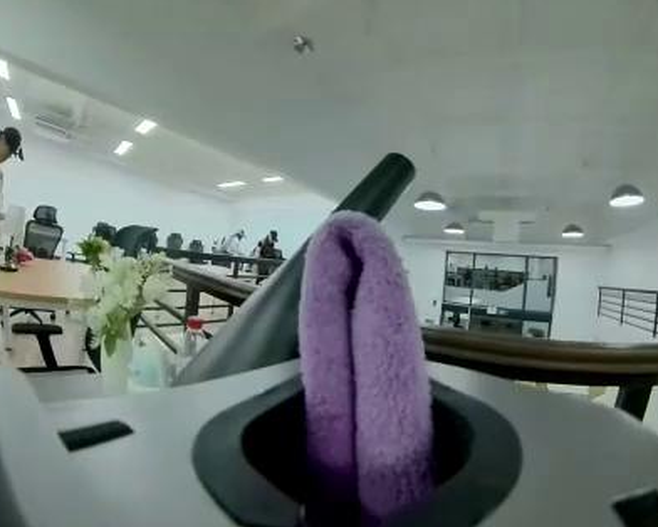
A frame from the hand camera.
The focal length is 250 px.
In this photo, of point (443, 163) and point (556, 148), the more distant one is point (443, 163).
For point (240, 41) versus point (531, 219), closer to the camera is point (240, 41).
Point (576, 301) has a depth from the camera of 4.48 meters.
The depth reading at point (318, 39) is 2.13 meters.
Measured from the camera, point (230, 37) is 1.97 meters away.
